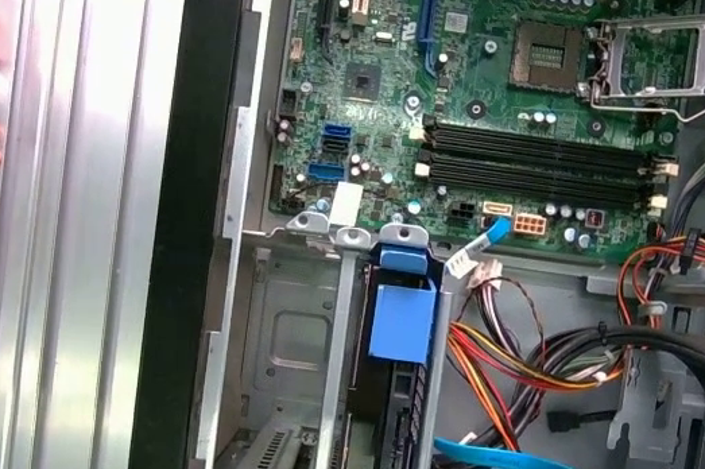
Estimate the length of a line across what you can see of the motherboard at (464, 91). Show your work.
True span: about 24.5 cm
Endpoints: (285, 72), (678, 115)
Span in the image = sqrt((678 - 285)^2 + (115 - 72)^2) = 395 px
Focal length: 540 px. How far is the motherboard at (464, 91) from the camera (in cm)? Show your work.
Distance from the camera = focal length * true span / span in the image = 540 * 24.5 / 395 = 33.5 cm
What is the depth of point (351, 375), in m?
0.20
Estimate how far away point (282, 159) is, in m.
0.33
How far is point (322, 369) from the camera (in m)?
0.35
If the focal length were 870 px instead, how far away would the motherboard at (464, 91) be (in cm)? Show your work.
Distance from the camera = focal length * true span / span in the image = 870 * 24.5 / 395 = 54.0 cm
